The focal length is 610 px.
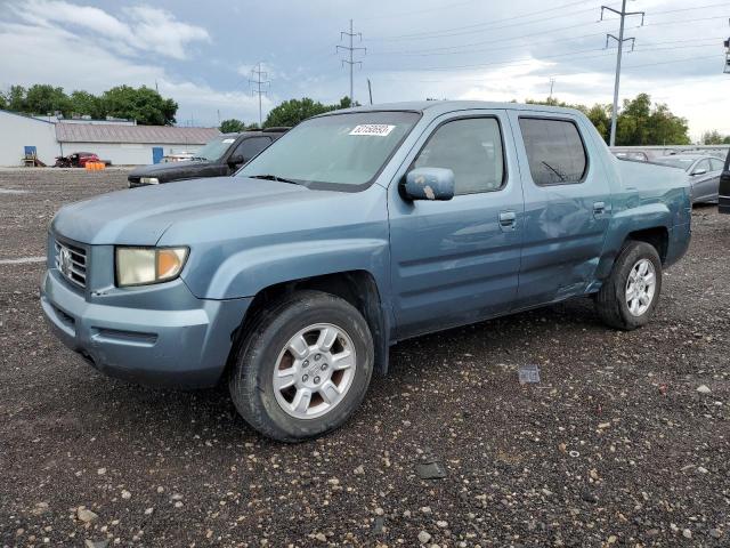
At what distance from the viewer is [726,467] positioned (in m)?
3.06

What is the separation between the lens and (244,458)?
10.2 ft

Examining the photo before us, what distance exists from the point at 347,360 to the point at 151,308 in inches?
41.6

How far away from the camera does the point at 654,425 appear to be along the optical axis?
3.49 meters

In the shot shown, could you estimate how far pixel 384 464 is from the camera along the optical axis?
3.07 metres

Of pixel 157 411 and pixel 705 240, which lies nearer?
pixel 157 411

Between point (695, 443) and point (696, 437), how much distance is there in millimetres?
78

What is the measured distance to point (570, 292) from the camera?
15.2 feet

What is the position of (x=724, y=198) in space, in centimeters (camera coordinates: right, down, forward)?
(621, -131, 1059)

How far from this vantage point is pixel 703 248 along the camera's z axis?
967 centimetres

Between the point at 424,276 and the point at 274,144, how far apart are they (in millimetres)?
1742

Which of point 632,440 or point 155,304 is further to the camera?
point 632,440

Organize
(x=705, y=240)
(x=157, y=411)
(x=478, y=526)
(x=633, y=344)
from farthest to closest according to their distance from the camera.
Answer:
(x=705, y=240), (x=633, y=344), (x=157, y=411), (x=478, y=526)

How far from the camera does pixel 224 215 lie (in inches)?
115

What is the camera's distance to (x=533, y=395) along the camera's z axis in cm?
388

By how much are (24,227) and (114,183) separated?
52.8ft

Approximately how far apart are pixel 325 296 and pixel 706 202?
49.9 feet

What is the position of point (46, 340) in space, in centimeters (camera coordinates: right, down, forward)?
(-245, 51, 471)

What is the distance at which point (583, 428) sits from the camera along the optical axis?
3438 millimetres

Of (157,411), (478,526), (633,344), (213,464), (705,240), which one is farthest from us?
(705,240)

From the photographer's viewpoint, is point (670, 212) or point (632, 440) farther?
point (670, 212)

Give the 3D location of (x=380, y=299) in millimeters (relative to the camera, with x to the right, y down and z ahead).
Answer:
(86, 143, 3418)

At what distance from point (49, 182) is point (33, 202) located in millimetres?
11618
